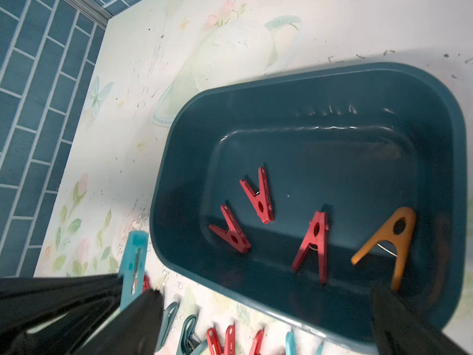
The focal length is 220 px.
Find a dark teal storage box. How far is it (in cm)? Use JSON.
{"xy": [354, 134], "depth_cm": 20.6}
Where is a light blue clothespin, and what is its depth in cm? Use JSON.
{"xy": [133, 259], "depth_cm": 15.8}
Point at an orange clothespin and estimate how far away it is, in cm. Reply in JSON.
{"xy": [388, 233], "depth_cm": 16.5}
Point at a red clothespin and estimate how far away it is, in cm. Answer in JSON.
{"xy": [319, 227], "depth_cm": 19.2}
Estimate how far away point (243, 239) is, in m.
0.232
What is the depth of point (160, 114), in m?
0.376
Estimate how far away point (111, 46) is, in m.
0.544
